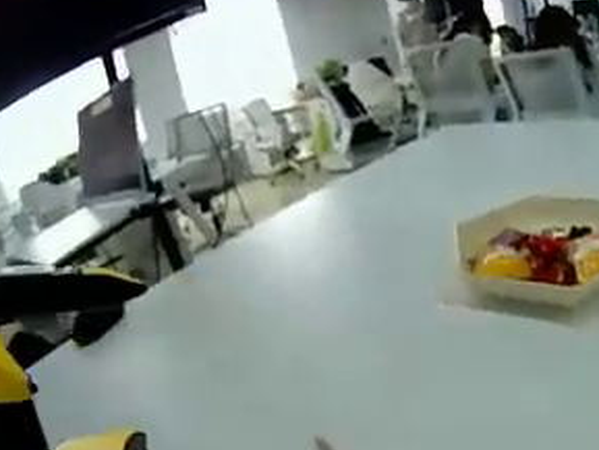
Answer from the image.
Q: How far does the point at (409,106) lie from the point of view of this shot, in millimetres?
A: 3332mm
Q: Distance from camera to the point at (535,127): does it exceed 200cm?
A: no
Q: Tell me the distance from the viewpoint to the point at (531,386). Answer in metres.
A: 0.266m
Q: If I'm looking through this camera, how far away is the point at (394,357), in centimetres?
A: 35.4cm
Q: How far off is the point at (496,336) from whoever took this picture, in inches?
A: 13.0in
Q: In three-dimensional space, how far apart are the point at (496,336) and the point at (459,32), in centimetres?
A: 232.9cm
